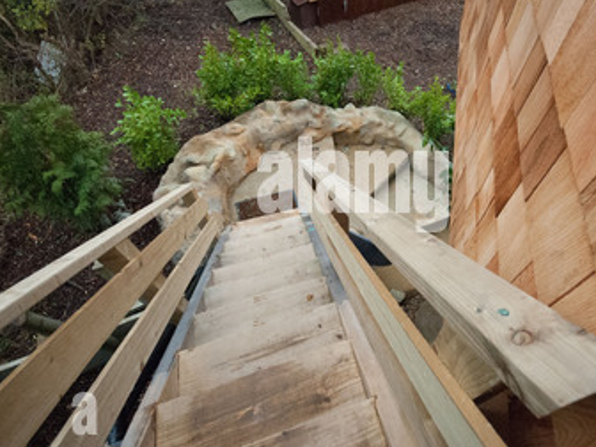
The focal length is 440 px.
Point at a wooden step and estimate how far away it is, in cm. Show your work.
Location: (258, 405)
Opposite edges: (156, 439), (357, 371)
Span in the image = √((357 − 156)² + (439 − 371)²) = 212 px
Real span ≈ 89.4 cm
Depth = focal length × real span ÷ span in the image = 440 × 89.4 ÷ 212 = 185.5 cm
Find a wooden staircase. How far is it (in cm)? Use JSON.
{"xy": [268, 357], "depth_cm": 219.9}
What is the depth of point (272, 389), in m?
1.93
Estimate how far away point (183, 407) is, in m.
1.83
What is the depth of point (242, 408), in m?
1.85
